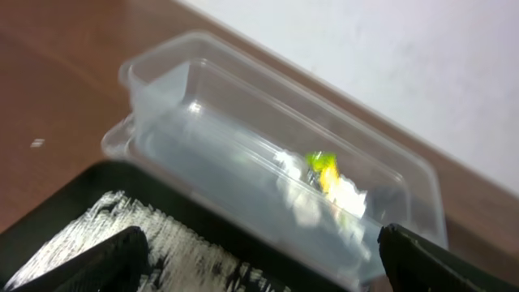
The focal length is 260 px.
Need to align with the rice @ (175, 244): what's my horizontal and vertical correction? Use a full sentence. In its own frame, the gripper should go toward the rice @ (175, 244) by 7.7 cm to the left and 11.3 cm down.
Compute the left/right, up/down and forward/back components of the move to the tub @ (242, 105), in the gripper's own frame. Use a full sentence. Measured from the fingertips in the tool frame, the tub @ (242, 105) lies 2.4 cm to the left, 3.3 cm down and 26.7 cm forward.
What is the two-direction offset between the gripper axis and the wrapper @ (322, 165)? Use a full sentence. The alignment correction needed for the wrapper @ (322, 165) in the end effector's frame is 6.9 cm to the right and 7.8 cm down.
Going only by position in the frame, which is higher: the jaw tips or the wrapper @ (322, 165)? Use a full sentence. In the frame, the wrapper @ (322, 165) appears higher than the jaw tips.
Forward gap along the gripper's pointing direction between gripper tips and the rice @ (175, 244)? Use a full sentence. The rice @ (175, 244) lies ahead of the gripper tips, along the gripper axis, by 10.4 cm.
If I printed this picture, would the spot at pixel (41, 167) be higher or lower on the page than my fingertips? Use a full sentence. The spot at pixel (41, 167) is higher in the picture.
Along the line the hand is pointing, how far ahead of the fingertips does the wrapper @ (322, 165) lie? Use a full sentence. Counting only the direction the gripper points, the wrapper @ (322, 165) is ahead of the jaw tips by 18.6 cm.
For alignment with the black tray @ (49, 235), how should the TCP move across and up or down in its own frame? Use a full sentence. The sideways and vertical offset from the gripper's axis to the black tray @ (49, 235) is 16.4 cm to the left and 7.9 cm down.
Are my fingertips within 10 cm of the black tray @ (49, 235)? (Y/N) N
